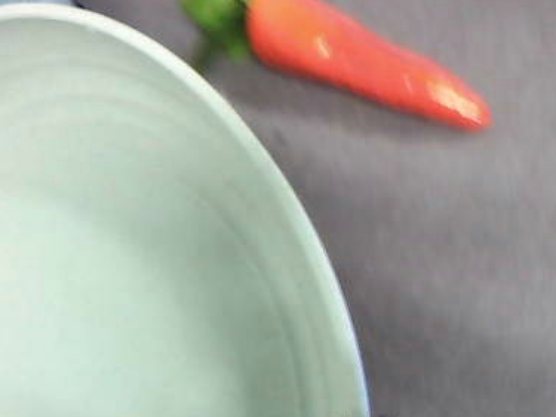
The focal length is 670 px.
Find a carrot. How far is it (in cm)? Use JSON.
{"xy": [245, 15], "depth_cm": 36.4}
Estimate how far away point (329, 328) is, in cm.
13.6
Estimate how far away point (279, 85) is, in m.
0.384
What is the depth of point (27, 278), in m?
0.178
